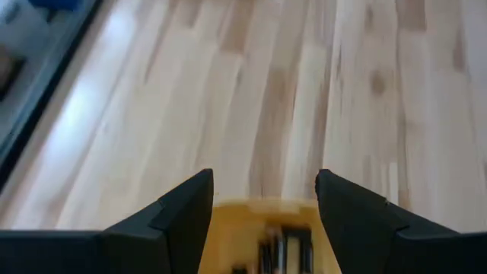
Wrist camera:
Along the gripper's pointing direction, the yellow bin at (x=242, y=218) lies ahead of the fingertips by 11.7 centimeters.
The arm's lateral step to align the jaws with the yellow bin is 1.3 centimeters left.
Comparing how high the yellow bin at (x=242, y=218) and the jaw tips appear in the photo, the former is lower.
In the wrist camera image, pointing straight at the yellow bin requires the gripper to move down.
